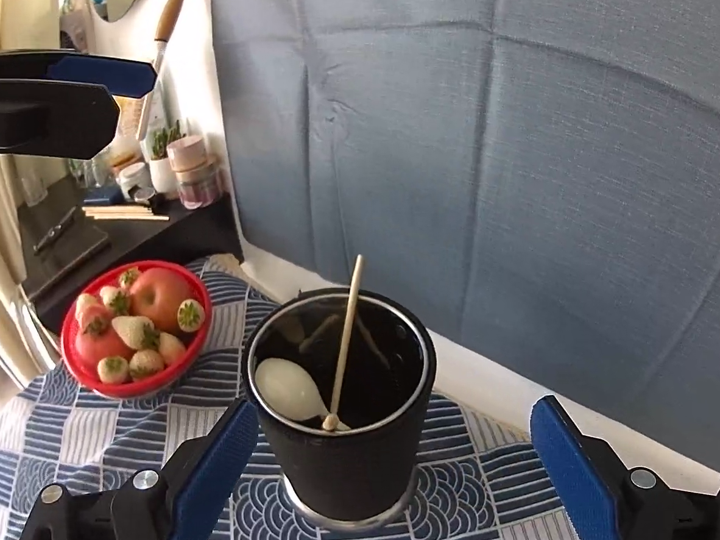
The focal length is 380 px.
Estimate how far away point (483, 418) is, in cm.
34.4
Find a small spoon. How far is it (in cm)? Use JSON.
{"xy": [284, 383], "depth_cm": 20.3}
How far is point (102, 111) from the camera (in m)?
0.059
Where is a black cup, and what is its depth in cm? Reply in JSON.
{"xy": [345, 479], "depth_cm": 19.5}
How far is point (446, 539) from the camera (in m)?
0.256
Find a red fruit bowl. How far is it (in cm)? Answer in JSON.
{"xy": [87, 378], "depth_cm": 26.2}
